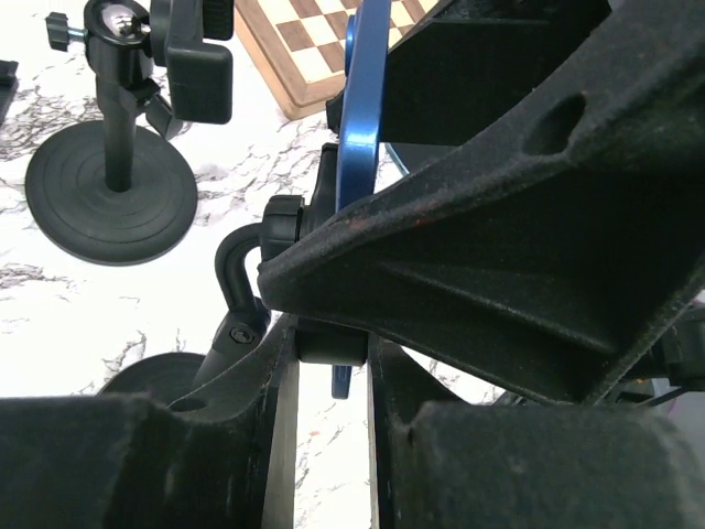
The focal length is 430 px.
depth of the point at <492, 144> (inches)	2.6
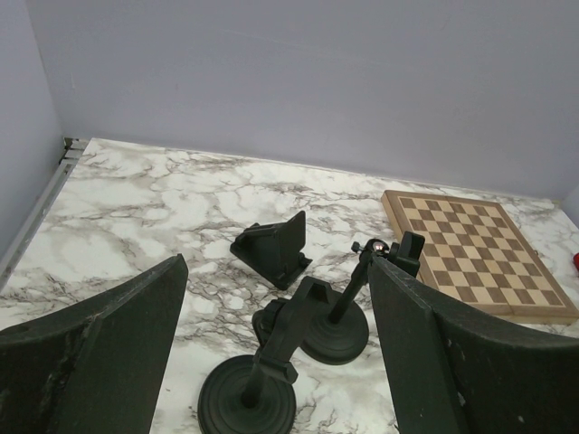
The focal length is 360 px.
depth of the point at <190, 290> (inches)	19.7
